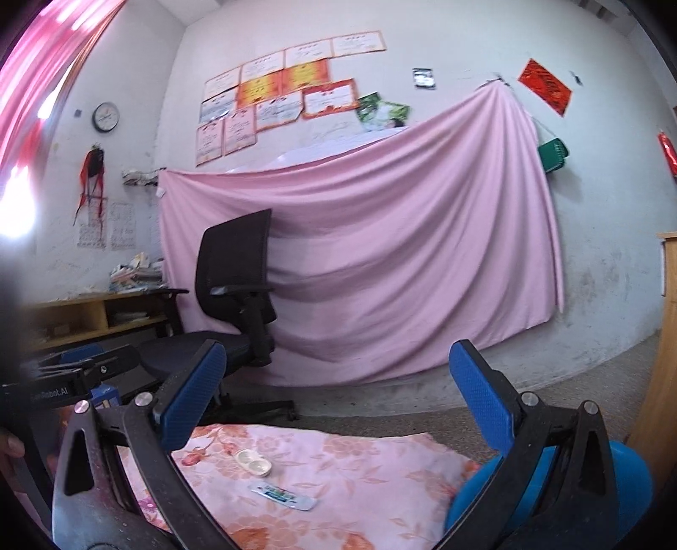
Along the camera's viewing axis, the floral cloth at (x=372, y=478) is 8.6 in out.
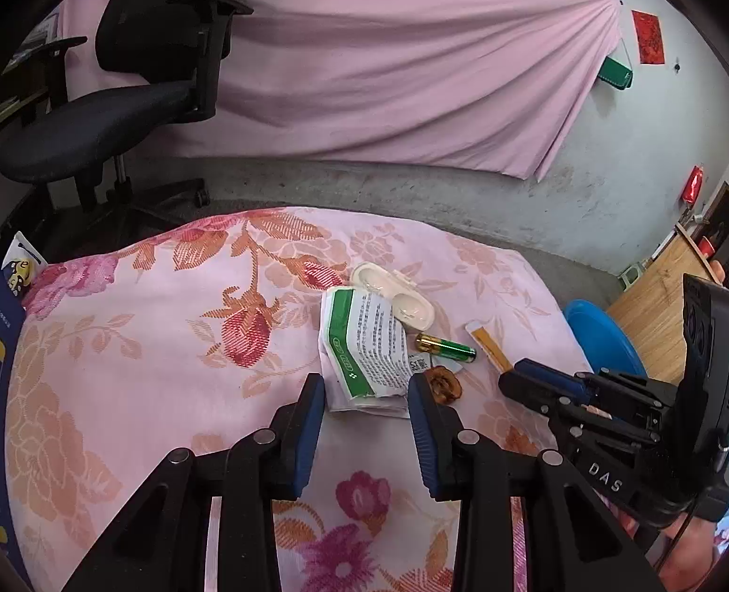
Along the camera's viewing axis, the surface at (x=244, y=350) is 5.0 in out.
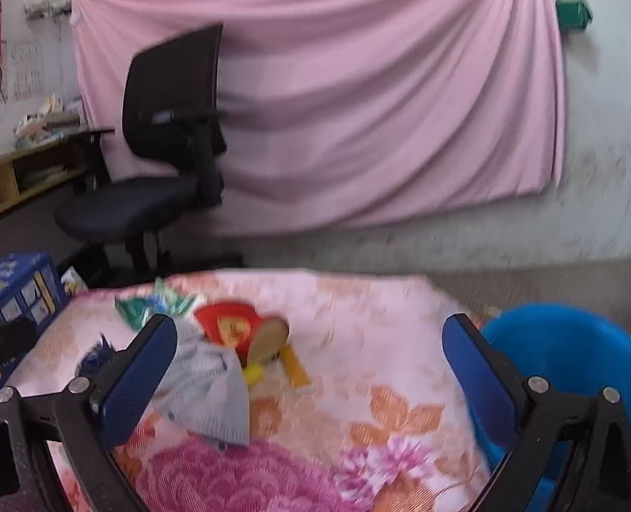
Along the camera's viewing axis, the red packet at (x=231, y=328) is 9.7 in out.
